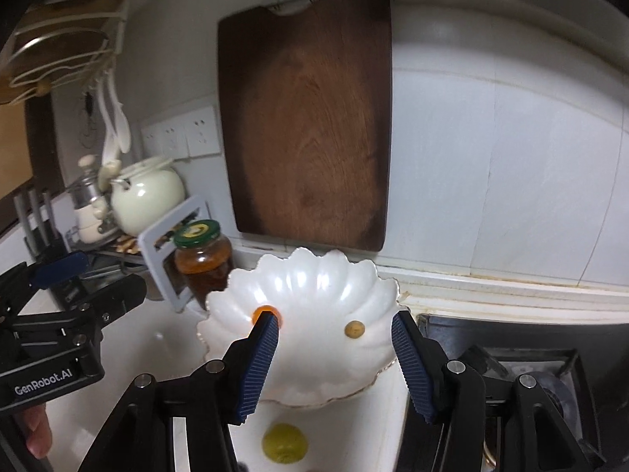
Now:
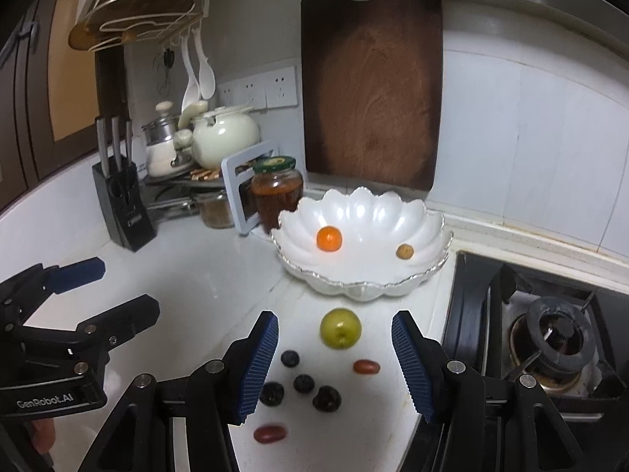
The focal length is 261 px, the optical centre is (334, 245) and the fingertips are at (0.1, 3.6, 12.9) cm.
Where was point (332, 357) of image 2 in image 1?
[281, 469]
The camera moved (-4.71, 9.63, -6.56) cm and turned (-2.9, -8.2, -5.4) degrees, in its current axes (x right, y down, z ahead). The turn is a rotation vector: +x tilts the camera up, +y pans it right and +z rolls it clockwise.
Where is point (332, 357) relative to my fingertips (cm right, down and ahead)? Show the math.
Match in image 1: (281, 469)
Lens distortion: too large to triangulate
Depth by eye: about 28.5 cm
Right of the camera: about -0.3 cm
Down from the camera: about 13.1 cm
Offset = (right, down, depth) - fingertips = (-0.3, 13.1, 28.5) - (0.1, 3.6, 12.9) = (-0.4, 9.5, 15.6) cm
Between the fingers? no
